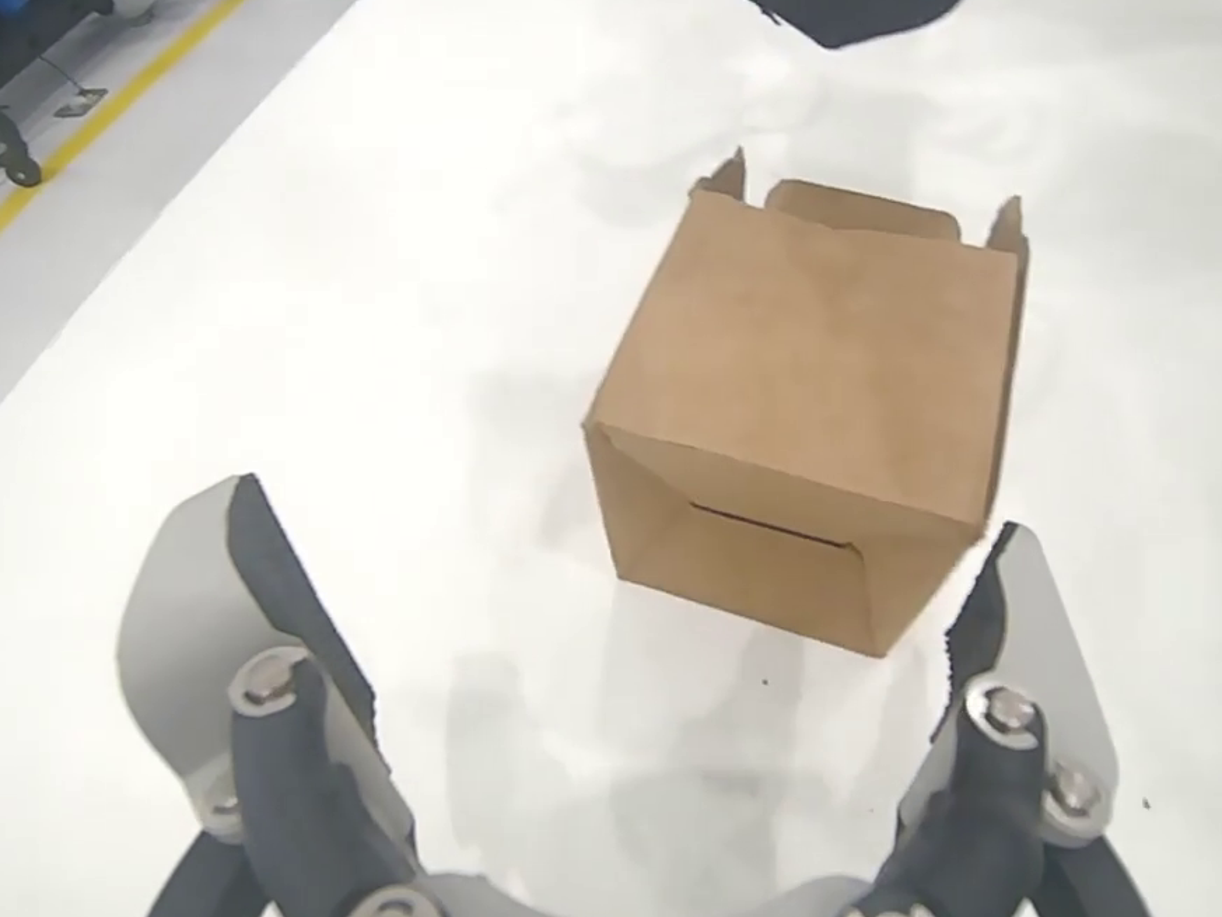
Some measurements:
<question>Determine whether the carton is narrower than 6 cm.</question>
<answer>No.</answer>
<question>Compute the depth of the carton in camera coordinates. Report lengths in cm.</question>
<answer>13.4 cm.</answer>
